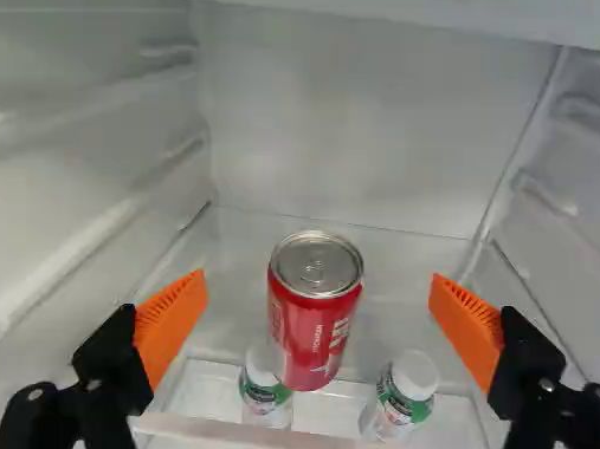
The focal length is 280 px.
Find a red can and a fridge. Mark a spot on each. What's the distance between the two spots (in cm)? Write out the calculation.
Red can: at (316, 266), depth ≈ 16.5 cm
Fridge: at (166, 97), depth ≈ 25.1 cm
Difference across the image ≈ 19.2 cm
Depth difference = 25.1 - 16.5 = 8.6 cm
Distance = √(difference across the image² + depth difference²) = √(19.2² + 8.6²) = 21.0 cm
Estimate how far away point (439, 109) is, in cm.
30.6
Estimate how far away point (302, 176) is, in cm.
35.7
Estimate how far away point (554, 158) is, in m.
0.285
